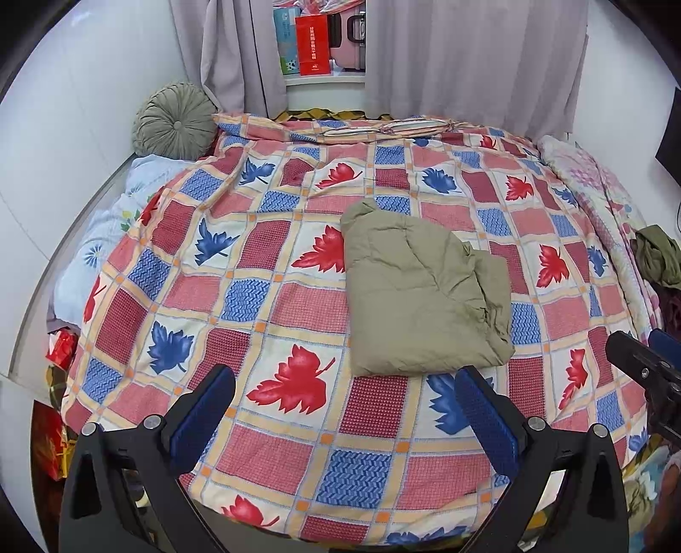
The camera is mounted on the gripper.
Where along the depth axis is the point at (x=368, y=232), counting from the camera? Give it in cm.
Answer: Maybe 47.4 cm.
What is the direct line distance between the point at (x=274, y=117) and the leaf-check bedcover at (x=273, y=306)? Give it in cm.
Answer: Just about 100.2 cm.
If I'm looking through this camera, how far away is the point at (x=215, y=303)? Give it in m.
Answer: Its depth is about 0.516 m.
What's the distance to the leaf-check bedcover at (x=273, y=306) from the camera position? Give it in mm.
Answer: Its depth is about 493 mm.
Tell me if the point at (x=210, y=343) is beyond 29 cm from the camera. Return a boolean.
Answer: True
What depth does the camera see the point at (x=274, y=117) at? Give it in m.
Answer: It's roughly 1.003 m from the lens.
